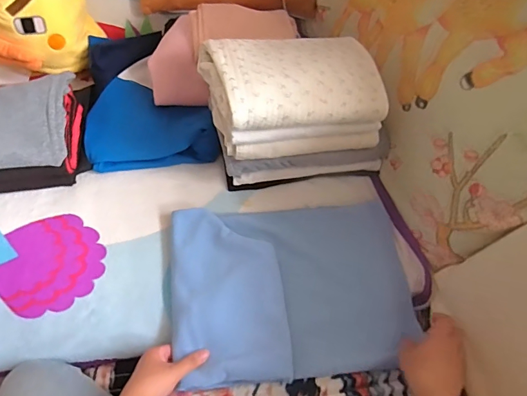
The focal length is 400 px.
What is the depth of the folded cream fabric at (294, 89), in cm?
63.6
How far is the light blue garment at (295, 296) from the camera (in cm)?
61.6
